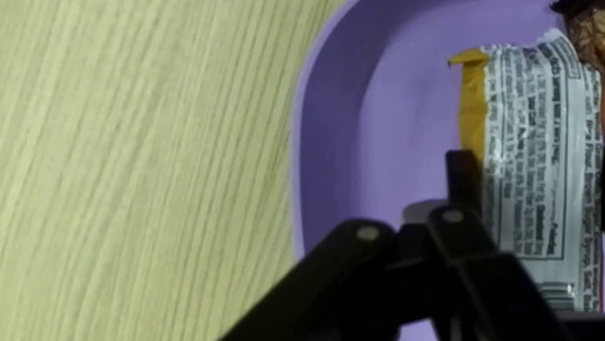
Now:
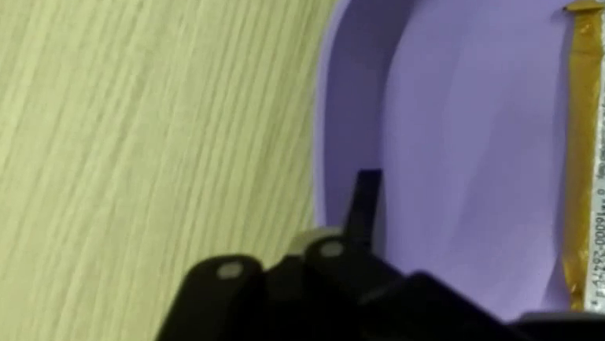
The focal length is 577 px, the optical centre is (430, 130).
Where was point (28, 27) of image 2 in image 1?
[50, 41]
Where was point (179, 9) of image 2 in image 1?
[193, 27]
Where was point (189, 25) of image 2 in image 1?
[202, 42]
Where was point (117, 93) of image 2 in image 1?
[134, 104]
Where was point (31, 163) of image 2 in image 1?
[53, 168]
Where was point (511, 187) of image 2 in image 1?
hidden
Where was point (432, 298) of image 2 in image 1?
on the gripper
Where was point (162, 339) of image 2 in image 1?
on the gripper
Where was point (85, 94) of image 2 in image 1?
[103, 104]
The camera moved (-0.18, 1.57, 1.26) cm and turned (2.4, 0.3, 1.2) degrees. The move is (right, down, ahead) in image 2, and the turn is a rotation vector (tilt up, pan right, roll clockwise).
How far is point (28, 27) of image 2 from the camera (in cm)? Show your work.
In image 1: (50, 41)
Lens distortion: small
Corrected for the turn = (50, 41) rotated by (-2.4, -0.3, -1.2) degrees = (46, 73)
Disparity in y = 73 - 27 = 46 px
Pixels from centre = 73 - 130 = -57 px
Depth = (focal length × move down - pixels from centre × move ahead) / disparity = (577 × 1.57 - (-57) × 1.26) / 46 = (905.89 - (-71.82)) / 46 = 977.71 / 46 = 21.3 cm
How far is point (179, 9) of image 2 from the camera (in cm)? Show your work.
In image 1: (193, 27)
Lens distortion: small
Corrected for the turn = (193, 27) rotated by (-2.4, -0.3, -1.2) degrees = (189, 57)
Disparity in y = 57 - 9 = 48 px
Pixels from centre = 57 - 130 = -73 px
Depth = (focal length × move down - pixels from centre × move ahead) / disparity = (577 × 1.57 - (-73) × 1.26) / 48 = (905.89 - (-91.98)) / 48 = 997.87 / 48 = 20.8 cm
